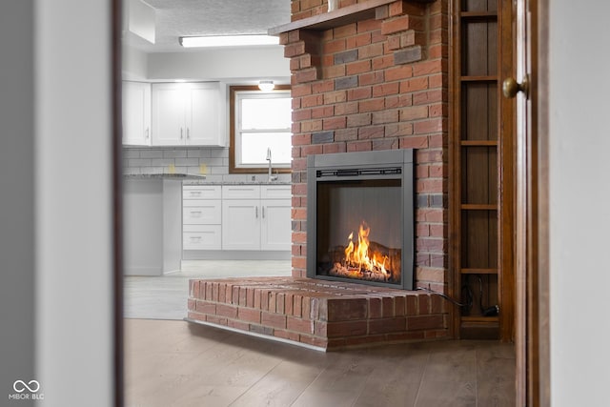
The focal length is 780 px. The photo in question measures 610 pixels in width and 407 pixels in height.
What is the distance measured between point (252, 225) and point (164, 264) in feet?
6.41

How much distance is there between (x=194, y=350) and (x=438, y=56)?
6.24ft

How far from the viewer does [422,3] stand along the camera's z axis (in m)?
4.05

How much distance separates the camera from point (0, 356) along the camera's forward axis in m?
1.46

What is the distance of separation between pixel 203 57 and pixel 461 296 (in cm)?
581

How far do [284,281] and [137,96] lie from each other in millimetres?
5457

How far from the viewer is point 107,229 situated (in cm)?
153

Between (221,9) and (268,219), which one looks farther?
(268,219)

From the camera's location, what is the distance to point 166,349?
3.73m

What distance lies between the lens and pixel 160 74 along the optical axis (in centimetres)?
921

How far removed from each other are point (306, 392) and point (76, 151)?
1.63 metres

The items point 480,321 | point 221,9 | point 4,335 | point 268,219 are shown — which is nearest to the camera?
point 4,335

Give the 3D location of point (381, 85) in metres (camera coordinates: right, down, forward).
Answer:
(0.42, -0.64, 4.27)

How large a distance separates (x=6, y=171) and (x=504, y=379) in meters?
2.22

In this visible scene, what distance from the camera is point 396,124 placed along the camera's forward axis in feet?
13.8

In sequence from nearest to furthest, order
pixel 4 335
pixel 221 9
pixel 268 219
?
pixel 4 335 → pixel 221 9 → pixel 268 219

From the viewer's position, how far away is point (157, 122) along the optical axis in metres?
9.38

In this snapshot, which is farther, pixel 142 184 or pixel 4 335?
pixel 142 184

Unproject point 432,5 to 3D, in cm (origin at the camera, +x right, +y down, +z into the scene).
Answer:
(66, -102, 404)

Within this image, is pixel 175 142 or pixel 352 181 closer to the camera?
pixel 352 181

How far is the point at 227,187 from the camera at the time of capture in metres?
9.06

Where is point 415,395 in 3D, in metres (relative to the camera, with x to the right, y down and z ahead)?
(0.40, 0.69, 2.83)

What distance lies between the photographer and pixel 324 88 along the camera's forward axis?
461 centimetres
